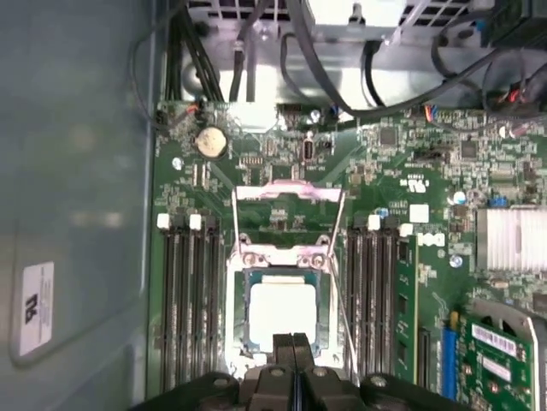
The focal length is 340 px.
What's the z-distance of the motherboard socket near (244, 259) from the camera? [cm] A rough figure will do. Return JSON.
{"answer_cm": 23}
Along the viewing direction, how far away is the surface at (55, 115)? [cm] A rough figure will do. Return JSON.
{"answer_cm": 13}
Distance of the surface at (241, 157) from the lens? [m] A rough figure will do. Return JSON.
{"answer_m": 0.24}
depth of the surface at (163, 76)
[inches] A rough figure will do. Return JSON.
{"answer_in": 10}
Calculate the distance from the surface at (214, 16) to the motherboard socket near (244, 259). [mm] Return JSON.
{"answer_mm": 173}
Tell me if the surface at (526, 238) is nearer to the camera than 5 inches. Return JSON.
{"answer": false}
